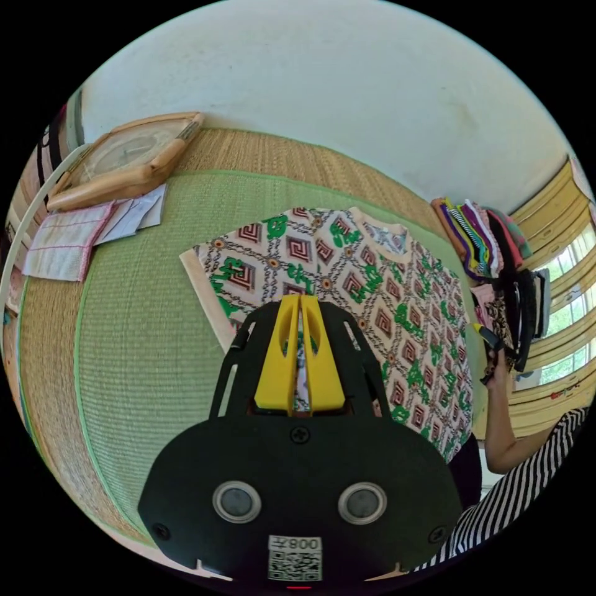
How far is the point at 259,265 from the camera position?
1.047 ft

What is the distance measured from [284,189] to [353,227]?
0.720 feet

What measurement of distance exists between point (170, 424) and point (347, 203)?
0.69 meters

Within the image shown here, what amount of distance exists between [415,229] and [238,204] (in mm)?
728

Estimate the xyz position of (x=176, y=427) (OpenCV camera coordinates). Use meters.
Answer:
(-0.195, 0.192, 0.185)

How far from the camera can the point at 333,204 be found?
1.528 ft

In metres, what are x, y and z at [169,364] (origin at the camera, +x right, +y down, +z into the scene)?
(-0.208, 0.095, 0.215)

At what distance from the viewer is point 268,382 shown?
0.227ft

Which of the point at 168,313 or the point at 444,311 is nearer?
the point at 168,313

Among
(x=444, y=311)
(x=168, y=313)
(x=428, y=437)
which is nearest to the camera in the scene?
(x=168, y=313)

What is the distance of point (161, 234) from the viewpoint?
0.875ft

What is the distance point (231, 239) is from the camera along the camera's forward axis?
0.31 metres

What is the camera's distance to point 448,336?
48.6cm

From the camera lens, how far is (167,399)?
0.20 m

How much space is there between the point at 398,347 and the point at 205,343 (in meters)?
0.42

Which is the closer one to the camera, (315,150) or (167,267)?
(167,267)

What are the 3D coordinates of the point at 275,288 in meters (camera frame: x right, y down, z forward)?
(-0.049, -0.027, 0.314)

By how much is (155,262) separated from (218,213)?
16.9 cm

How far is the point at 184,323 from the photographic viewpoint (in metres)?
0.24

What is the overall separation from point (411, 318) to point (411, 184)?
36.07 inches

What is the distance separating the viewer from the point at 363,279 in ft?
1.33

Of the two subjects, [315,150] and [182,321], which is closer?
[182,321]

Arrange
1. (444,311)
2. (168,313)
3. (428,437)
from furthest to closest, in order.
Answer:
(444,311) > (428,437) > (168,313)
